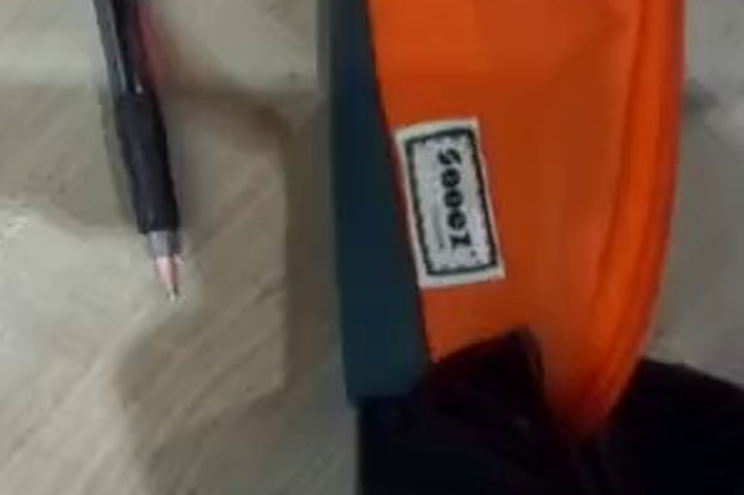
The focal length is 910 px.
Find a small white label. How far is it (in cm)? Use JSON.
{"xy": [436, 145], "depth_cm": 19.3}
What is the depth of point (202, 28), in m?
0.234
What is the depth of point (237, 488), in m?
0.240
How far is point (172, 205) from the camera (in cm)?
22.6
